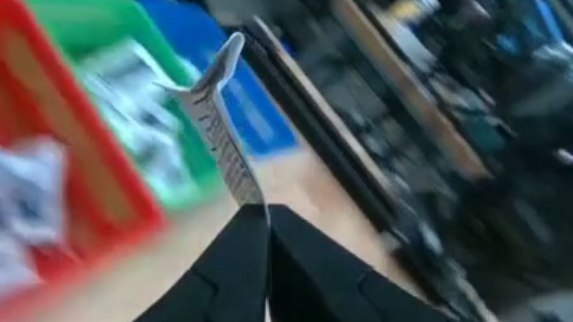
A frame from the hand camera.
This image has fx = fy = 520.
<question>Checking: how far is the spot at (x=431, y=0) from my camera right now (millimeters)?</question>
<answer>The spot at (x=431, y=0) appears at a camera distance of 2596 millimeters.</answer>
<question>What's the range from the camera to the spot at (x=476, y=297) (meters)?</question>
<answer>From the viewpoint of this photo, the spot at (x=476, y=297) is 0.668 meters away.</answer>
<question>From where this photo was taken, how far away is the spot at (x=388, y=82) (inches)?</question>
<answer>From where the picture was taken, the spot at (x=388, y=82) is about 73.2 inches away.</answer>
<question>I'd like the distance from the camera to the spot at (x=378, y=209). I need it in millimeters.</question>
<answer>The camera sees the spot at (x=378, y=209) at a depth of 656 millimeters.</answer>
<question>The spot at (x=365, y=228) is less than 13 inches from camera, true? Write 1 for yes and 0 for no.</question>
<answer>0</answer>
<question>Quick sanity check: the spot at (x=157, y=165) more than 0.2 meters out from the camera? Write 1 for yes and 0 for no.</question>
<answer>1</answer>
